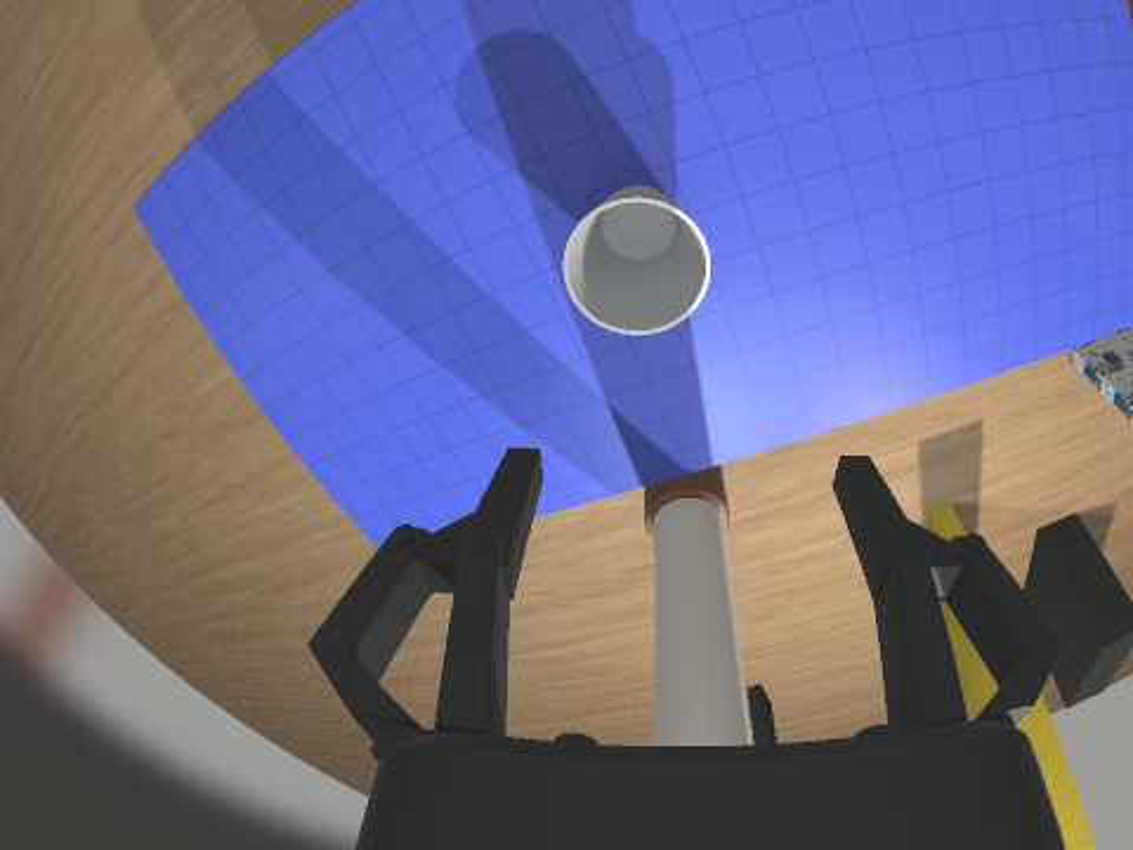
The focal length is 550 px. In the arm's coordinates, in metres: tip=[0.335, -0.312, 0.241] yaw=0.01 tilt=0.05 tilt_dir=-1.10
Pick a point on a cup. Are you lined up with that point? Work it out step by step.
Cup: at (636, 263)
Going straight down, the gripper lands at: (661, 201)
Gap right in the image: about -0.017 m
Gap up in the image: about -0.063 m
Image right, in the arm's axes = (cos(yaw), sin(yaw)) = (cos(0.01), sin(0.01)) = (1.000, 0.010)
Image up, in the arm's axes = (-sin(yaw), cos(yaw)) = (-0.010, 1.000)
Move = gap right * image right + gap up * image up = -0.017 * (1.000, 0.010) + (-0.063) * (-0.010, 1.000) = (-0.016, -0.063) m
New position = tip + move = (0.335, -0.312) + (-0.016, -0.063) = (0.319, -0.375) m
Distance to move = sqrt((-0.016)^2 + (-0.063)^2) = 0.065 m
Lined up (within 0.02 m)? 0.065 >= 0.02, so no
